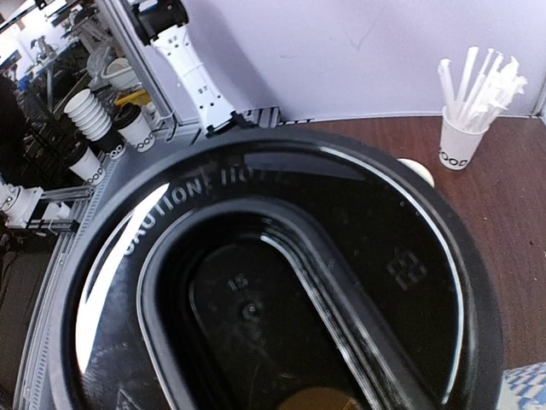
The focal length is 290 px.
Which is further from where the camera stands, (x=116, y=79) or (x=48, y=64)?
(x=48, y=64)

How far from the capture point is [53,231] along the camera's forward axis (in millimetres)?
636

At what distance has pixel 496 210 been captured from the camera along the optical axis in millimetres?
421

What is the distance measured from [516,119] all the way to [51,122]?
3.757 meters

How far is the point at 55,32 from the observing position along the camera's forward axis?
96.15 inches

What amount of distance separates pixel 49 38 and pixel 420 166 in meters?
4.082

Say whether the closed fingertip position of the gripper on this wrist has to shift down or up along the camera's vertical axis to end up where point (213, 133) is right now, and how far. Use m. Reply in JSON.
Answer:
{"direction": "up", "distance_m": 0.166}

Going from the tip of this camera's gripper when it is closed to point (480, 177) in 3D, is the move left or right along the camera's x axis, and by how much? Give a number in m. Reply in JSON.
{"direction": "right", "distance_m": 0.394}

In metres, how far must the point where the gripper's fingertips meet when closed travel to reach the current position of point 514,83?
0.455

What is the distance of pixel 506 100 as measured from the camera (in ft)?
0.983

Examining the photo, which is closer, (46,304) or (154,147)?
(46,304)

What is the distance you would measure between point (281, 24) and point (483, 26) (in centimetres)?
43.9

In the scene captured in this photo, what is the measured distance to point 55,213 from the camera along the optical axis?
684mm

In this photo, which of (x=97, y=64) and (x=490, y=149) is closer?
(x=490, y=149)

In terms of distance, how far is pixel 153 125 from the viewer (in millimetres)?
766

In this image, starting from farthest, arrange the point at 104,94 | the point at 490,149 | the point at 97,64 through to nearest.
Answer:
the point at 104,94, the point at 97,64, the point at 490,149

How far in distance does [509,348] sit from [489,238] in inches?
7.36

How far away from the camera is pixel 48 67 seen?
7.911 ft

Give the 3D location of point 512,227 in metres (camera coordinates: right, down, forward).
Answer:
(0.417, 0.044, 0.395)

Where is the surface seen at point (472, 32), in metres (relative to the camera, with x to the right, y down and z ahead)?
(0.415, -0.363, 0.444)

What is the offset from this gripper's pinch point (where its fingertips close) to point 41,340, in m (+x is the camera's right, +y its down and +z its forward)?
(-0.556, 0.268, 0.376)

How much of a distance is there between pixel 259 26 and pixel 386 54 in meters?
0.276

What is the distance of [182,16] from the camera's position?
39.9cm

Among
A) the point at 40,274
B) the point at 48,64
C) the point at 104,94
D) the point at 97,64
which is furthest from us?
the point at 48,64

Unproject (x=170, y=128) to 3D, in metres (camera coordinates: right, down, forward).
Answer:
(-0.298, -0.206, 0.752)

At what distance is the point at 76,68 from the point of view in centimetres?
308.8

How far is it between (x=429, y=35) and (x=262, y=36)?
1.176 ft
